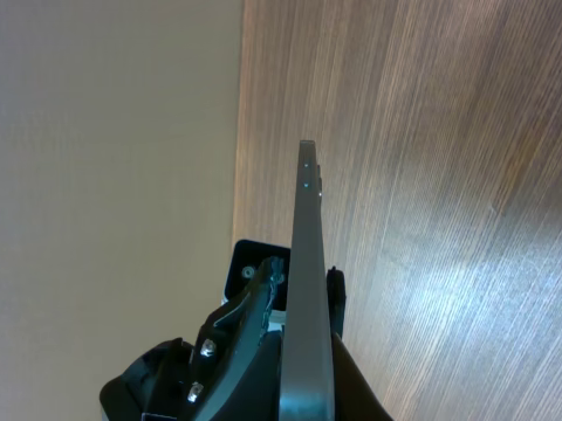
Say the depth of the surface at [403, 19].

Approx. 34.7 centimeters

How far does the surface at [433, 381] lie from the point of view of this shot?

Approx. 43.0 centimeters

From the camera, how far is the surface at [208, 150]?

Approx. 57.3 centimeters

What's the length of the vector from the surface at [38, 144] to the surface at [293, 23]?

Approx. 31.5 centimeters

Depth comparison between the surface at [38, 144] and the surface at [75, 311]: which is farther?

The surface at [75, 311]

